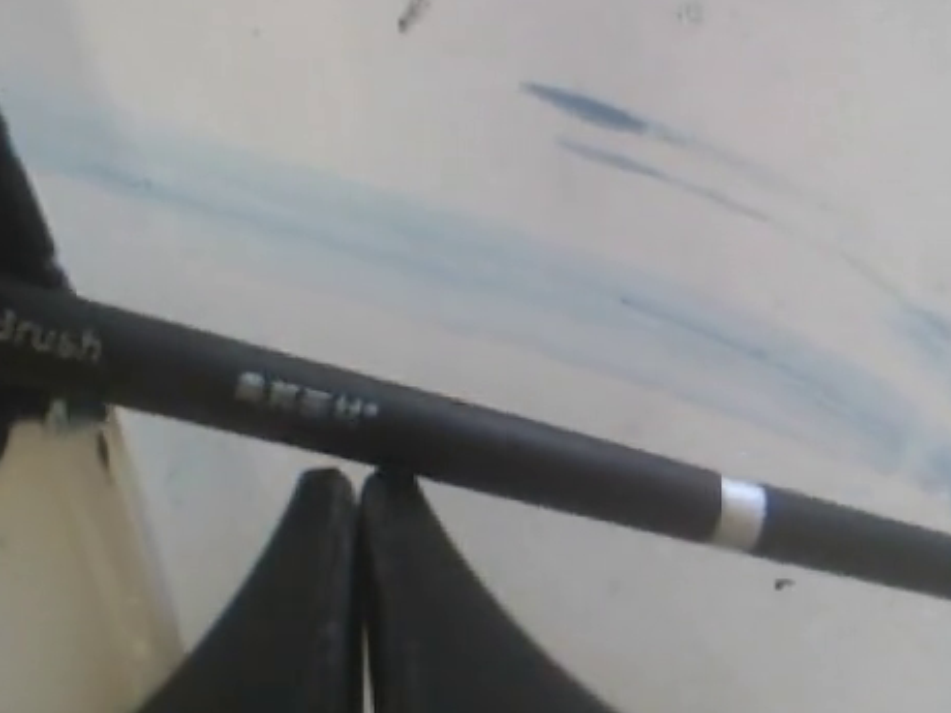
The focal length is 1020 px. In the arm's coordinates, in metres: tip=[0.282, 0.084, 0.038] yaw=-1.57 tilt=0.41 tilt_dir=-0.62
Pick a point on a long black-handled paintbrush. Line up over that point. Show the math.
Long black-handled paintbrush: at (300, 395)
Where the gripper would land: (294, 503)
Offset right in the picture: about -0.009 m
Offset up in the picture: about 0.021 m
Picture right, in the arm's axes = (cos(yaw), sin(yaw)) = (cos(-1.57), sin(-1.57)) = (0.001, -1.000)
Picture up, in the arm's axes = (-sin(yaw), cos(yaw)) = (1.000, 0.001)
Move = offset right * picture right + offset up * picture up = -0.009 * (0.001, -1.000) + 0.021 * (1.000, 0.001) = (0.021, 0.009) m
Goal = tip + move = (0.282, 0.084) + (0.021, 0.009) = (0.303, 0.093) m
Distance to move = sqrt(0.021^2 + 0.009^2) = 0.023 m
Lined up to begin with (within 0.02 m)? 0.023 >= 0.02, so no
